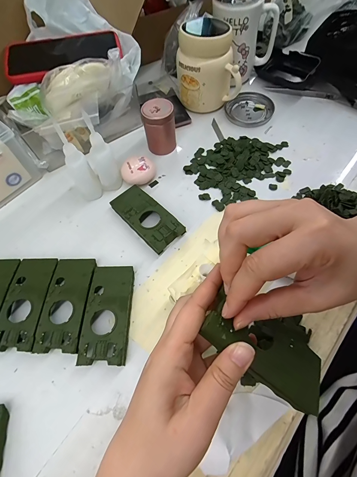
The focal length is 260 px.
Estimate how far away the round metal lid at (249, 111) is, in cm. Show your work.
Endpoints: (224, 109), (274, 109)
Physical size ~ 8.4 cm
Size in the image = 274 - 224 = 50 px
Depth = focal length * physical size / size in the image = 260 * 8.4 / 50 = 43.7 cm
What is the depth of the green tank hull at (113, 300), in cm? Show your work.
Endpoints: (119, 267), (108, 365)
Physical size ~ 10.8 cm
Size in the image = sqrt((119 - 108)**2 + (365 - 267)**2) = 99 px
Depth = focal length * physical size / size in the image = 260 * 10.8 / 99 = 28.4 cm
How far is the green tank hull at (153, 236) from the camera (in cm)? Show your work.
Endpoints: (122, 192), (171, 241)
Physical size ~ 9.0 cm
Size in the image = sqrt((171 - 122)**2 + (241 - 192)**2) = 69 px
Depth = focal length * physical size / size in the image = 260 * 9.0 / 69 = 33.9 cm
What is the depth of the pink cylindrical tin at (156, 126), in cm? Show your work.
Endpoints: (155, 98), (162, 156)
Physical size ~ 8.5 cm
Size in the image = sqrt((162 - 155)**2 + (156 - 98)**2) = 58 px
Depth = focal length * physical size / size in the image = 260 * 8.5 / 58 = 38.1 cm
